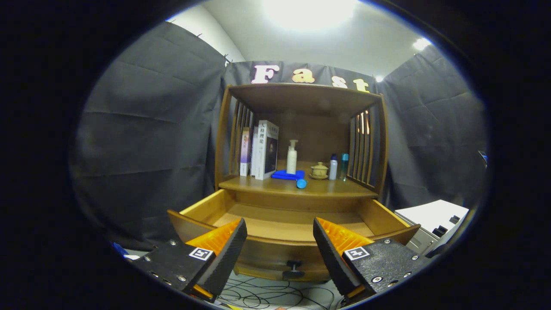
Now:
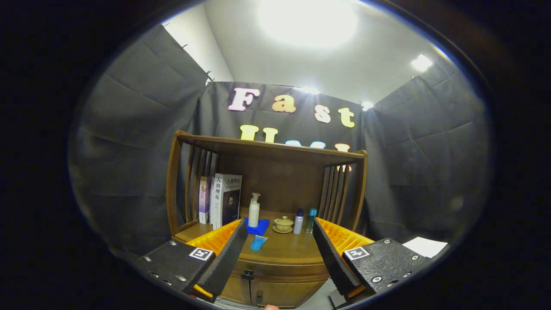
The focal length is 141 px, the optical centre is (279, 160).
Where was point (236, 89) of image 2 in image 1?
[257, 66]
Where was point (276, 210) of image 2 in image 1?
[311, 159]
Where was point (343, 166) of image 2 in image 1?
[366, 112]
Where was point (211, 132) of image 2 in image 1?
hidden
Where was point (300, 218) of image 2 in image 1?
[335, 162]
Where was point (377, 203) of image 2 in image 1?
[398, 164]
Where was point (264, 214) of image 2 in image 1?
[299, 164]
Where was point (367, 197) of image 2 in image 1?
[389, 159]
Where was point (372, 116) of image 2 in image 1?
[385, 87]
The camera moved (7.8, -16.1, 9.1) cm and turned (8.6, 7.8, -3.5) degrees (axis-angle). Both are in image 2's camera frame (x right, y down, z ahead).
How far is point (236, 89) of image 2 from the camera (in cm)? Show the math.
Same point in image 1: (257, 66)
Lens distortion: too large to triangulate
Depth by eye ~ 117.4 cm
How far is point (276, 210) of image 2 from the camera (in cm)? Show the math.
Same point in image 1: (311, 159)
Lens distortion: too large to triangulate
Depth by eye ~ 65.2 cm
